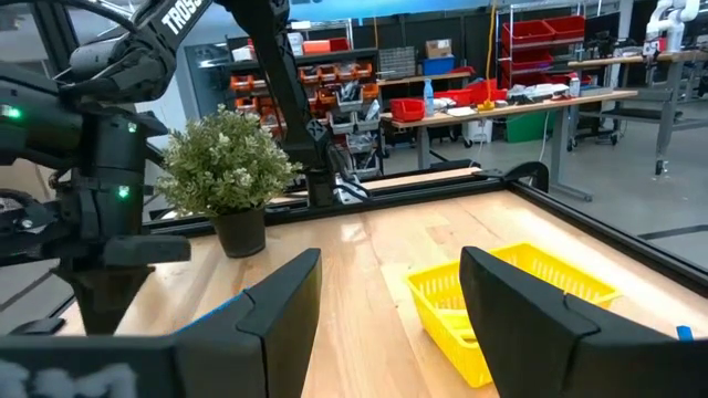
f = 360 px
**Question:** Which direction along each gripper axis, and how far, to get the fingertips on the yellow basket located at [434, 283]? Roughly is fine. Answer in a sentence.
**Answer:** The end effector reaches the yellow basket with its fingertips after moving 68mm to the right, 150mm down and 212mm forward.

**Question:** In 3D, how far are the fingertips from the plant? Roughly is fine. Answer in a sentence.
**Answer:** From the end effector fingertips to the plant it is 423mm.

